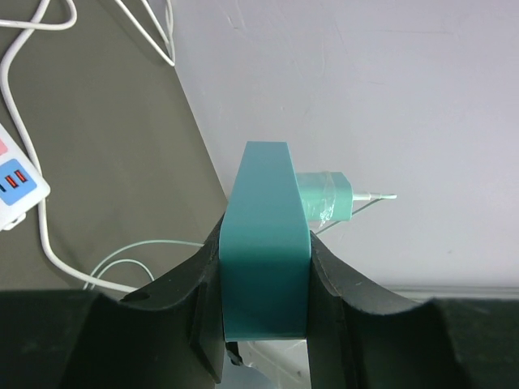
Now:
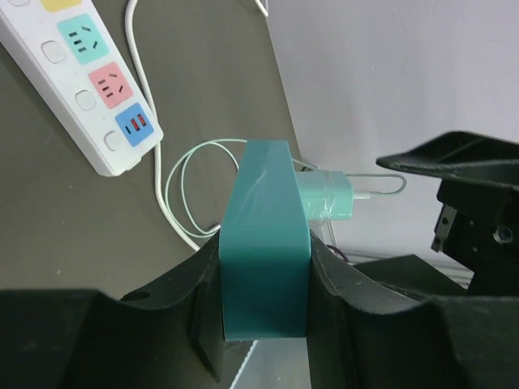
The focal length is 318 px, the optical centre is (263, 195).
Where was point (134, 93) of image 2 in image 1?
[9, 149]
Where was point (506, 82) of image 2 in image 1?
[392, 117]
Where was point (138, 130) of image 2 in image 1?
[16, 187]
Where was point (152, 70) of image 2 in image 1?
[39, 124]
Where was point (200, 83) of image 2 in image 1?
[100, 133]
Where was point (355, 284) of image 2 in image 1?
on the gripper
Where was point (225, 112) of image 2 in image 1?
[131, 159]
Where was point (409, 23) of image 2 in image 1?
[304, 68]
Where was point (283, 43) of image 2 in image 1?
[195, 89]
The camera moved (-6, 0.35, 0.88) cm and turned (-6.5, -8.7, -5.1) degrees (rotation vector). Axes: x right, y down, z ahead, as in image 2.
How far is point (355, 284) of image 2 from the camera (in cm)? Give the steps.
Same point in image 1: it moves with the camera, so can't triangulate
Depth ~ 8.2 cm
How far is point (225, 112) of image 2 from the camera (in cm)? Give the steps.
Same point in image 1: (131, 159)
Lens distortion: small
With the camera's turn undone = (131, 159) rotated by (6.5, 8.7, 5.1) degrees = (188, 115)
Parallax in x = 188 - 225 = -37 px
Pixels from centre = 188 - 263 = -75 px
Depth = (focal length * move right - pixels from centre * move ahead) / parallax = (318 * (-6) - (-75) * 0.88) / (-37) = (-1908 - (-66)) / (-37) = -1842 / (-37) = 49.8 cm
